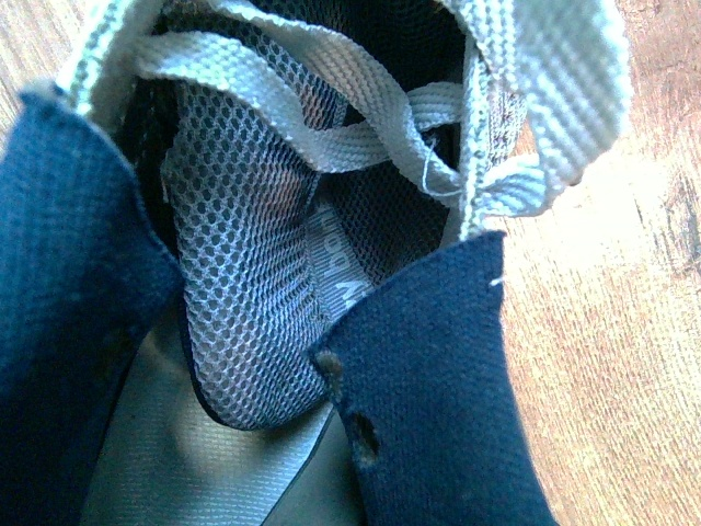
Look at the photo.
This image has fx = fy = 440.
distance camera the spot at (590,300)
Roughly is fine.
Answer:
I'd estimate 148 mm.
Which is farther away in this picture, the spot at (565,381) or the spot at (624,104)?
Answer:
It's the spot at (565,381).
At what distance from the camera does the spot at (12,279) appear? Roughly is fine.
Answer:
Estimated at 52 mm.
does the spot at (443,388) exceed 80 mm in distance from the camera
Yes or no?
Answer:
no
